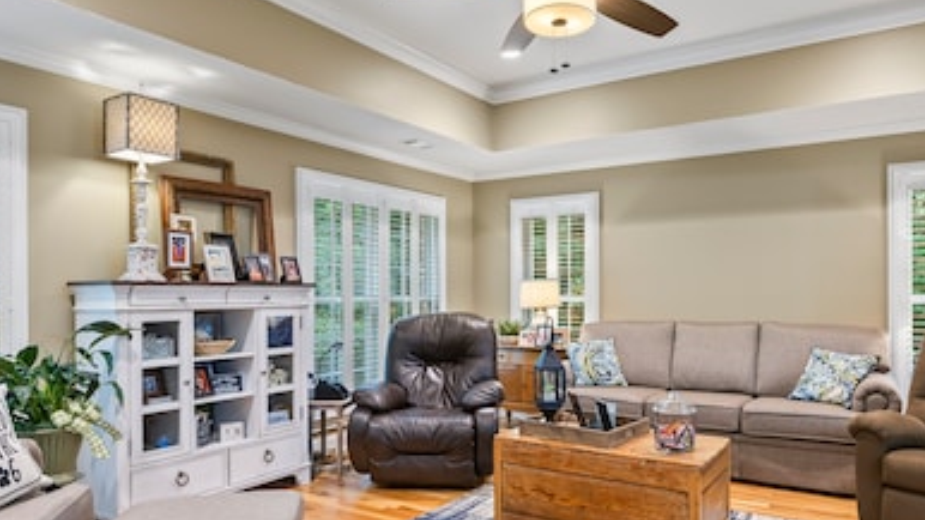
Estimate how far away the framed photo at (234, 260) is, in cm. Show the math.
Edges: (225, 232), (225, 282)
Real span ≈ 33.2 cm
Span in pixels = 282 − 232 = 50 px
Focal length ≈ 650 px
Depth = focal length × real span ÷ span in pixels = 650 × 33.2 ÷ 50 = 431.6 cm
